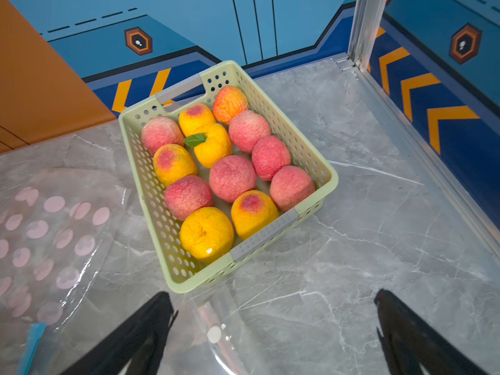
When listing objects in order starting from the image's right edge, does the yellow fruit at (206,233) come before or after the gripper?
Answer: after
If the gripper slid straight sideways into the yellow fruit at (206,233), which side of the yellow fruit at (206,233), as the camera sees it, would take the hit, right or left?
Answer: right
